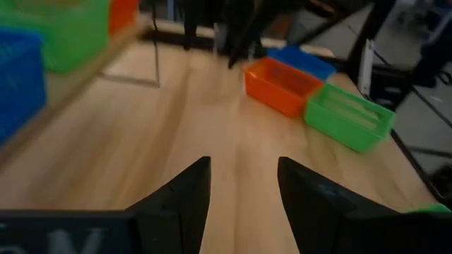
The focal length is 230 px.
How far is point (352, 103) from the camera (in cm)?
51.4
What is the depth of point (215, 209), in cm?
31.6
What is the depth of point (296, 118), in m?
0.503
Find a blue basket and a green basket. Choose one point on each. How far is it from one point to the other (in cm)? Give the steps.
Blue basket: at (22, 90), depth: about 17.5 cm
Green basket: at (332, 119), depth: about 44.8 cm
Gap across the image: about 36.5 cm
Depth gap = 44.8 - 17.5 = 27.3 cm
Straight-line distance = sqrt(gap across the image^2 + depth gap^2) = sqrt(36.5^2 + 27.3^2) = 45.6 cm
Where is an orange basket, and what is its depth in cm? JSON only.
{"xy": [281, 91], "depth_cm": 47.2}
